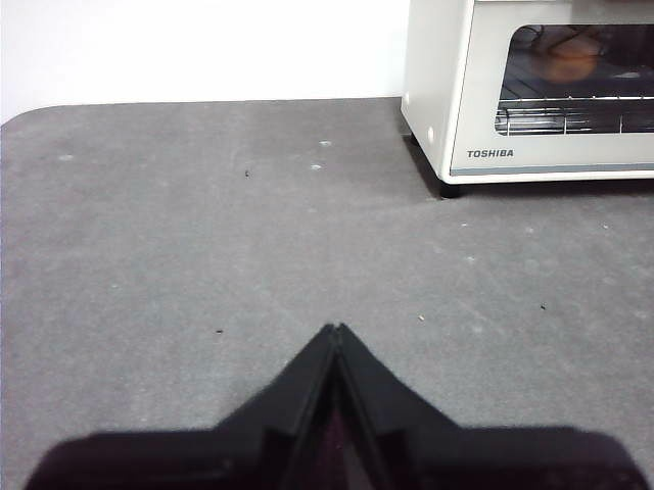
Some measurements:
Estimate the true distance between point (318, 319) and point (548, 366).
(A) 14 cm (B) 58 cm (C) 23 cm (D) 37 cm
A
Point (227, 376) or point (18, 287): which one is farther away from the camera?
(A) point (18, 287) (B) point (227, 376)
A
Point (548, 366): more than 50 cm from the lens or not?
(A) No (B) Yes
A
By how much does the camera's distance to point (353, 157) exceed its distance to point (34, 390)?
(A) 42 cm (B) 28 cm
B
How far is point (34, 390) away from point (18, 287)?
(A) 1 cm (B) 6 cm (C) 11 cm (D) 3 cm
C
What's the camera's distance to point (318, 319)?
(A) 15 cm (B) 31 cm (C) 143 cm (D) 67 cm
B
From the camera, how far is point (89, 92)?
(A) 232 cm (B) 105 cm (C) 156 cm (D) 70 cm
D
